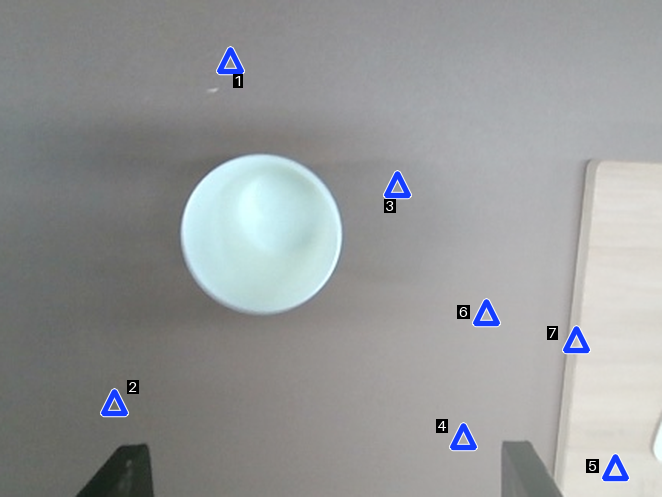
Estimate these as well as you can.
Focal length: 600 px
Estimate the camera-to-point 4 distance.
I'd say 385 mm.

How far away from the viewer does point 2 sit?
Depth: 390 mm.

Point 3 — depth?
It's 359 mm away.

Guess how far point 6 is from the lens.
I'd say 370 mm.

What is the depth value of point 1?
It's about 350 mm away.

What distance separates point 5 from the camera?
373 mm.

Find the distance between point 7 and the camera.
About 359 mm from the camera.

